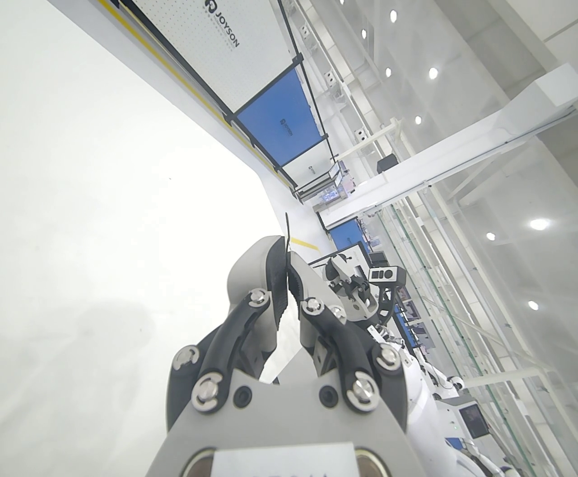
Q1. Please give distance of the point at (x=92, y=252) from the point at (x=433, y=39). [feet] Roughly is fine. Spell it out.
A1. sixteen feet

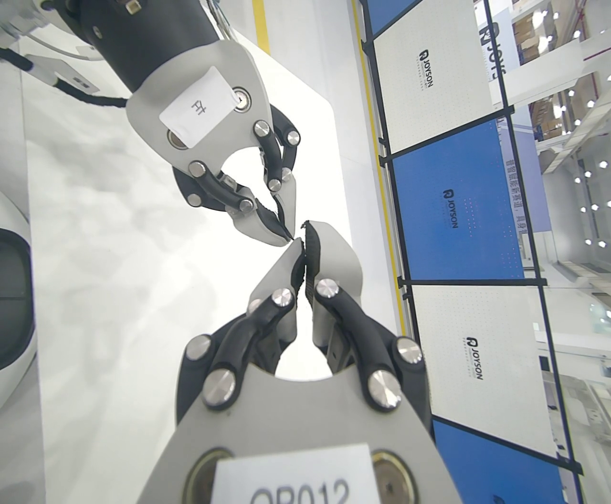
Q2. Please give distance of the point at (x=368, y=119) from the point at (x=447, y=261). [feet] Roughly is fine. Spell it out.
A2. five feet

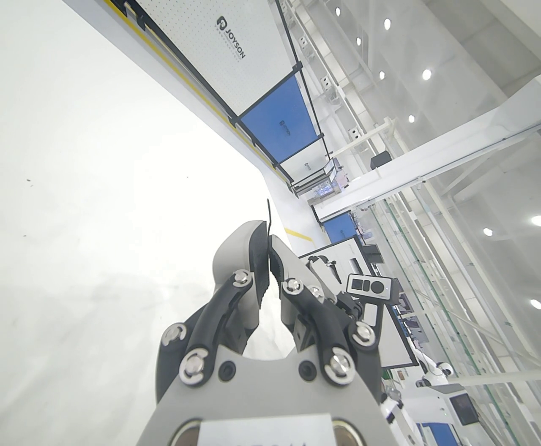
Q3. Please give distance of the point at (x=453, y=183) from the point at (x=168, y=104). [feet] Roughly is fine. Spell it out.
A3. sixteen feet

